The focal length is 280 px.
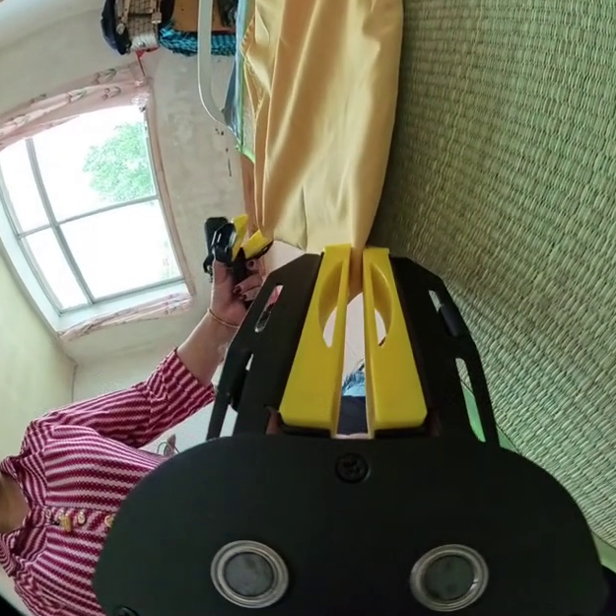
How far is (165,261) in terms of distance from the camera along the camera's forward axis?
3607mm

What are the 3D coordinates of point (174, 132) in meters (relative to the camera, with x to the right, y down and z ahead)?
(-1.542, -1.813, 2.497)

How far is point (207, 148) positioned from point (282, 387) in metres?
3.415

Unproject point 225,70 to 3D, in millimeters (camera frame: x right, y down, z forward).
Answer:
(-985, -2383, 2170)

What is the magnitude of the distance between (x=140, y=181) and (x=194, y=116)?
40.47 inches

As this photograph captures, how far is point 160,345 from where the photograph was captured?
4.034 m

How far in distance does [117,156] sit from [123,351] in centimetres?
276.1

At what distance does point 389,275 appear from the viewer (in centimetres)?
9.7

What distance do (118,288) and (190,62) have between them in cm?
308.1

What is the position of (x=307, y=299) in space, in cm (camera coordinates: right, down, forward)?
(0.0, -0.3, 9.3)

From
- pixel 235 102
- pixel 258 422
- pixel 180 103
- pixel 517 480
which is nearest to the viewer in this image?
pixel 517 480

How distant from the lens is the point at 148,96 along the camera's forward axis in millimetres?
2081

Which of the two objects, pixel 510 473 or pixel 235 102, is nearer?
pixel 510 473

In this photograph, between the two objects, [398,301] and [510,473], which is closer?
[510,473]

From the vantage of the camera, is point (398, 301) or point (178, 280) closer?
point (398, 301)

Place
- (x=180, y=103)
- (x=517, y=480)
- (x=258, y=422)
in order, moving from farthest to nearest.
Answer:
(x=180, y=103) → (x=258, y=422) → (x=517, y=480)

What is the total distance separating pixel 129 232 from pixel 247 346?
13.058ft

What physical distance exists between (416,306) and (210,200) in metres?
3.586

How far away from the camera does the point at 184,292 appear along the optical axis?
372.6 centimetres

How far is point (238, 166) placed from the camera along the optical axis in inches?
117.77

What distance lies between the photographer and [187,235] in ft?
11.134

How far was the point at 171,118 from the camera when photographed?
2.376 metres

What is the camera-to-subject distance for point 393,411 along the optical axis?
6.5 cm
